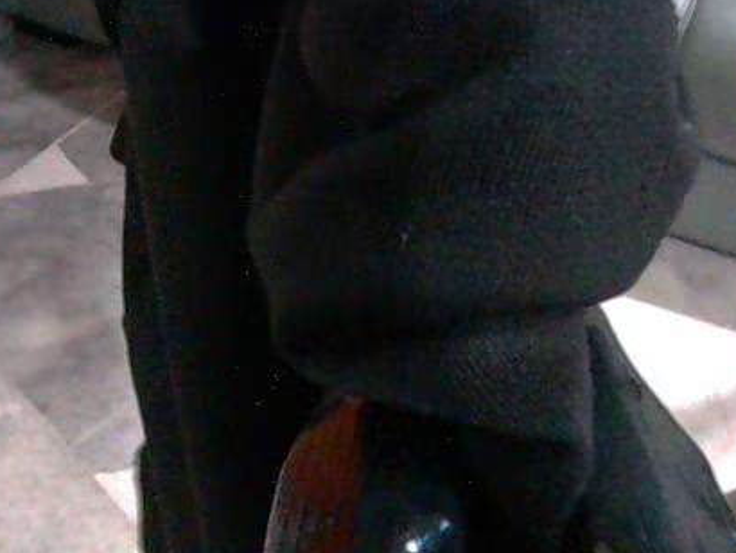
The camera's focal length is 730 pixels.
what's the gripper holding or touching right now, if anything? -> Seems to be dark fabric
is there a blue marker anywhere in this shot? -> No, there's no blue marker in view.
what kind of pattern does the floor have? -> Grey with white angular shapes
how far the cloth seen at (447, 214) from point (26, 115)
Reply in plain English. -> Best guess: 124.4 cm.
